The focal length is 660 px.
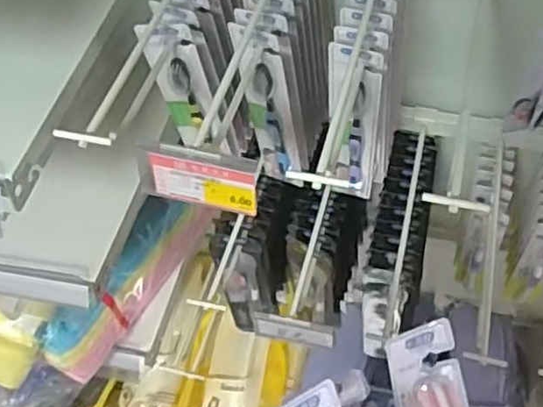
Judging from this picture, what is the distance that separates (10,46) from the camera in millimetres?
708

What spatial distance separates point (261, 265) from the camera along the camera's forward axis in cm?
78.5

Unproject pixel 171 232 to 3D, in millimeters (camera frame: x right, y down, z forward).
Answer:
(-134, 37, 930)

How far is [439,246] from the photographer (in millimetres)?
1270

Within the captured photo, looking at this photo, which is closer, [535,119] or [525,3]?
[525,3]

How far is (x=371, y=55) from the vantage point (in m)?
0.50

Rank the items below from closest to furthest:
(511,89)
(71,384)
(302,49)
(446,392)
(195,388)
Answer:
(446,392) < (302,49) < (511,89) < (71,384) < (195,388)

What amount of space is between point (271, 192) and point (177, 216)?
7.85 inches

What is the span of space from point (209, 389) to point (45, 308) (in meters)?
0.50

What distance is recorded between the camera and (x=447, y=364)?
45.4 cm

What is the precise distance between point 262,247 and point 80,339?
0.26 m

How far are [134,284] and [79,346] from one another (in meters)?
0.10

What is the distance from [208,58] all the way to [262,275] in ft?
1.05

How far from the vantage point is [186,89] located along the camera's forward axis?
1.894 ft

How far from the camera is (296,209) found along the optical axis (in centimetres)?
76.9

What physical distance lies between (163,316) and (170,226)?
0.428 feet

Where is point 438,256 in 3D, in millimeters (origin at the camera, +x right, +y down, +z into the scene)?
(323, 102, 1272)

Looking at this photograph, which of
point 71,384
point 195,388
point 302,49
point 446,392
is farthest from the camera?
point 195,388

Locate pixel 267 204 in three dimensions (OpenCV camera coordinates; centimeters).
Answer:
(-0.3, 0.1, 78.0)

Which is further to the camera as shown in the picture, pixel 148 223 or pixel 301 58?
pixel 148 223

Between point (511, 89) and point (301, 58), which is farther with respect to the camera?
point (511, 89)

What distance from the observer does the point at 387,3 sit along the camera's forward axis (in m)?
0.53

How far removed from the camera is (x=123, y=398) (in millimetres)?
1250
